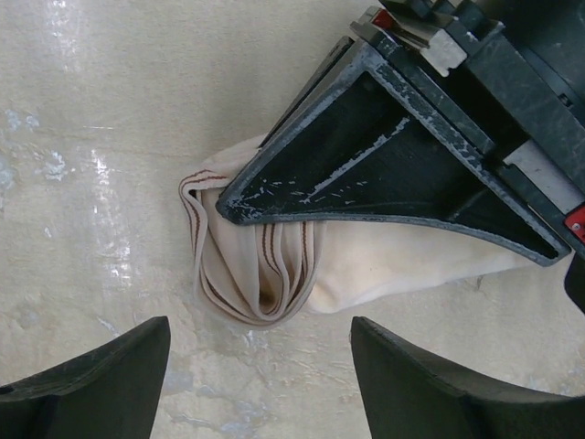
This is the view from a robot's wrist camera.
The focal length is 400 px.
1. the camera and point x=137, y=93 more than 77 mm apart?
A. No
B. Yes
B. Yes
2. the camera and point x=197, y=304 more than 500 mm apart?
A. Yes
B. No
B. No
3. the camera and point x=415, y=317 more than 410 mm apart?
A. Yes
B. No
B. No
